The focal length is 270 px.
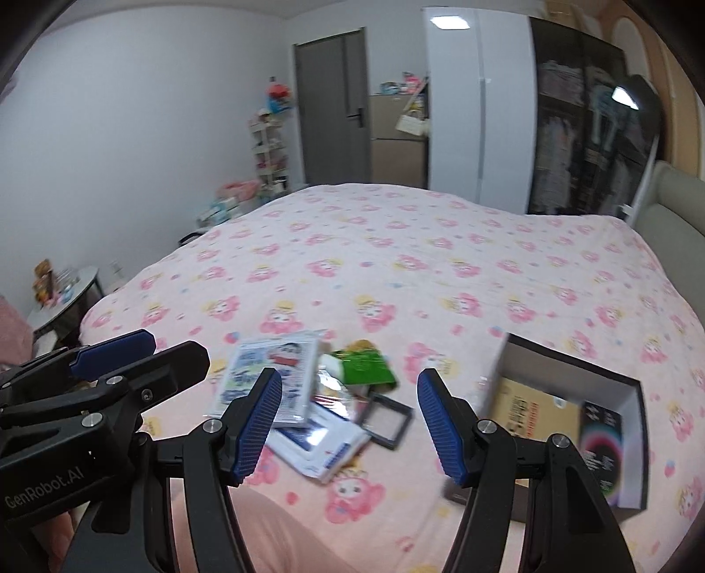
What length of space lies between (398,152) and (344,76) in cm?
115.7

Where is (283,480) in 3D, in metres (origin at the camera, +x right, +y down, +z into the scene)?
(-0.090, 0.247, 0.311)

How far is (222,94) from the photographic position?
171.2cm

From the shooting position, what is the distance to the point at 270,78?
2.028m

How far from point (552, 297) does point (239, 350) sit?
772 millimetres

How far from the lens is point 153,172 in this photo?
1.528 metres

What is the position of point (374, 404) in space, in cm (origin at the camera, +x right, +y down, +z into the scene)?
(3.9, 16.0, 40.1)

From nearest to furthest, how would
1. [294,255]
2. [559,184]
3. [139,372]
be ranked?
1. [139,372]
2. [294,255]
3. [559,184]

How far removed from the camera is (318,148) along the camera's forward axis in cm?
267.9

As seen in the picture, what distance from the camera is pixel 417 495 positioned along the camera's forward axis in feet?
0.938

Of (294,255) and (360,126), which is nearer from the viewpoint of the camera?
(294,255)

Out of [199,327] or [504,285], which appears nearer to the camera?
[199,327]

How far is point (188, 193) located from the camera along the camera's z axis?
1875 mm

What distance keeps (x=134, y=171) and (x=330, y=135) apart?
1980 millimetres

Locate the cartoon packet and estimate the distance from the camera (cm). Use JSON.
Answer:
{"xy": [298, 374], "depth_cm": 40.8}

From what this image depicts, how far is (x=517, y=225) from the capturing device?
0.979 metres

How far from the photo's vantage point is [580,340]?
454mm

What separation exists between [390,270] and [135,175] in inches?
80.55
